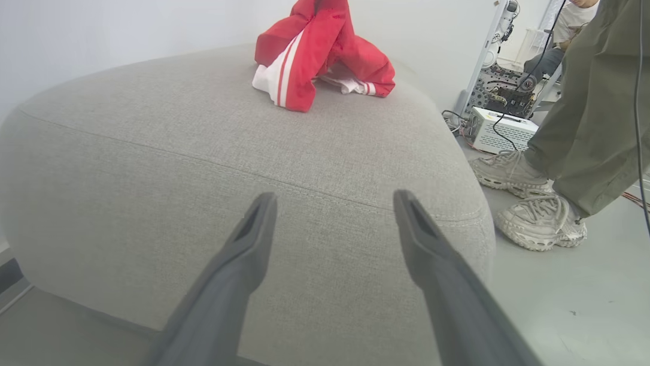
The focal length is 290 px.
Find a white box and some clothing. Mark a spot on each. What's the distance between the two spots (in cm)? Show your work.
White box: pixel (516, 128), depth ≈ 127.5 cm
Clothing: pixel (309, 47), depth ≈ 31.6 cm
Difference in the image plane ≈ 80.9 cm
Depth difference = 127.5 − 31.6 = 95.9 cm
Total distance = √(difference in the image plane² + depth difference²) = √(80.9² + 95.9²) = 125.5 cm
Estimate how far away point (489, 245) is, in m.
0.269
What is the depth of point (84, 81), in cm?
33.0
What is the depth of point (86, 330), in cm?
42.0
